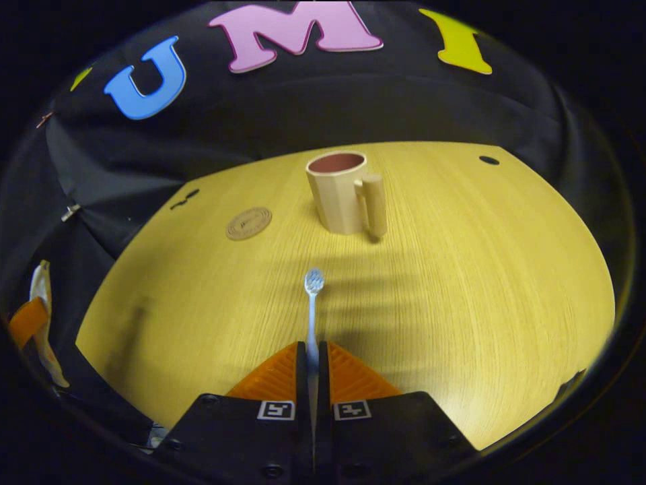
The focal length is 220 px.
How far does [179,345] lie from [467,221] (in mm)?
425

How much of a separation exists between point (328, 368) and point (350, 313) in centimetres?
10.0

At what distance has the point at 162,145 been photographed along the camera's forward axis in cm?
49.4

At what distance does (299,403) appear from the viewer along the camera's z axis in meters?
0.067

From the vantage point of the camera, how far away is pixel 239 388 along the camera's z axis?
0.075 meters

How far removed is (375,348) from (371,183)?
173 mm

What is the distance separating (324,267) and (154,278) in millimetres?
334

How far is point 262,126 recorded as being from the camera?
0.497 m

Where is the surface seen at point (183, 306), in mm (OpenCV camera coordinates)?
(-199, 104, 249)

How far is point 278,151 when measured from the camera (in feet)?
1.938

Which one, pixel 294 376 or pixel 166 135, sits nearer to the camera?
pixel 294 376

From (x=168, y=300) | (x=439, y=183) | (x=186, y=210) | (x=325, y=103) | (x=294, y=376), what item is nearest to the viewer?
(x=294, y=376)

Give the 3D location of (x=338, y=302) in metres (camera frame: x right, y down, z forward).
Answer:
(0.017, 0.069, 0.212)

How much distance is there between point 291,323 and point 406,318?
11.4 cm

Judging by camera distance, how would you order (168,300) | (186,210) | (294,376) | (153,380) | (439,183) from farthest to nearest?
(186,210), (439,183), (168,300), (153,380), (294,376)

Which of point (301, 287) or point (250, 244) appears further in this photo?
point (250, 244)

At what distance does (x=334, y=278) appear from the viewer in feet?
0.774

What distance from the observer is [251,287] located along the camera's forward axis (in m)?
0.254

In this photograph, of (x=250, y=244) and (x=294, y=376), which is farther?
(x=250, y=244)

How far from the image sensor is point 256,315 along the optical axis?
220 millimetres

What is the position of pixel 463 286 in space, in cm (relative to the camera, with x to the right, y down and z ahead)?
(14.6, 5.0, 18.5)

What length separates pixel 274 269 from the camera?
0.880ft

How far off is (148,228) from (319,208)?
59.6 centimetres
